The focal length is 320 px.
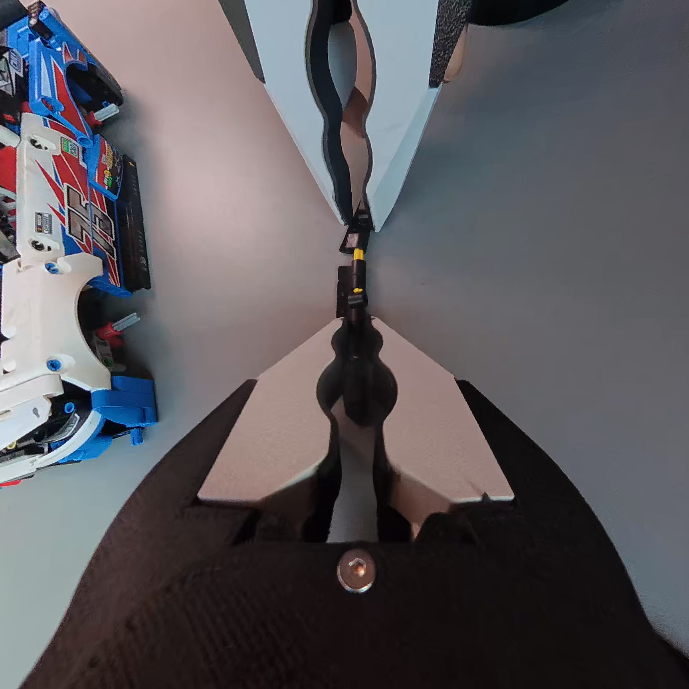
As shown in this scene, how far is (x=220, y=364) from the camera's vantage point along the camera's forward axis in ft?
0.571

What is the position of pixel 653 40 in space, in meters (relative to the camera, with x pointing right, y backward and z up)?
(0.146, -0.148, 0.144)

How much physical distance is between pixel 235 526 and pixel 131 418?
0.432ft

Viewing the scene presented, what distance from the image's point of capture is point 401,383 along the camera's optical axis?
0.307ft

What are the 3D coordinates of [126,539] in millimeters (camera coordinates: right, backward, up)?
(-39, -59, -35)

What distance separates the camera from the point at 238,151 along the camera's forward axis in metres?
0.204

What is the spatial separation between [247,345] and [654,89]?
0.228m

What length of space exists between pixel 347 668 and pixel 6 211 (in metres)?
0.242

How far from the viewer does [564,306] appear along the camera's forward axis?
0.439ft

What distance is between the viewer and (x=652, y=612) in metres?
0.104

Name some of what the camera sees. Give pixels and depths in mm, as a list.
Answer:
- yellow axle (359, 252): 159 mm
- black lego assembly (354, 288): 155 mm
- grey table (577, 278): 135 mm

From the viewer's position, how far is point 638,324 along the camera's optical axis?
0.409 feet

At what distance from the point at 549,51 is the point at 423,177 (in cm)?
8.9

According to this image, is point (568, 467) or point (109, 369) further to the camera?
point (109, 369)

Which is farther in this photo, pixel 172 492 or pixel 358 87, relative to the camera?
pixel 358 87

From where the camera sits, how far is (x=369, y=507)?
5.42 inches

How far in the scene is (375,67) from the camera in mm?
107

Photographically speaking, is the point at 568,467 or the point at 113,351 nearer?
the point at 568,467
